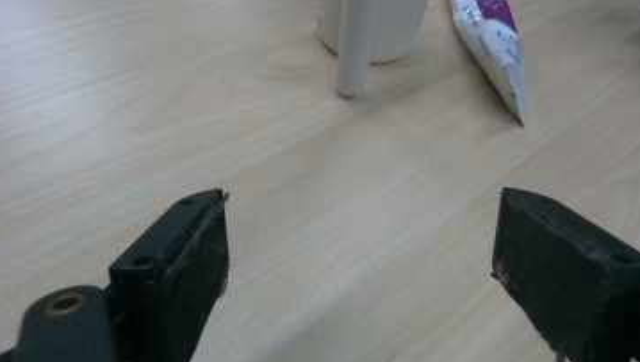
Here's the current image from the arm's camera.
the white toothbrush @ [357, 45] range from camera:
20.3 cm
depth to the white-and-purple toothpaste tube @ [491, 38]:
24.1 cm
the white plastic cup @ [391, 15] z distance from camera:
23.3 cm
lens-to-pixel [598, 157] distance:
22.4 cm
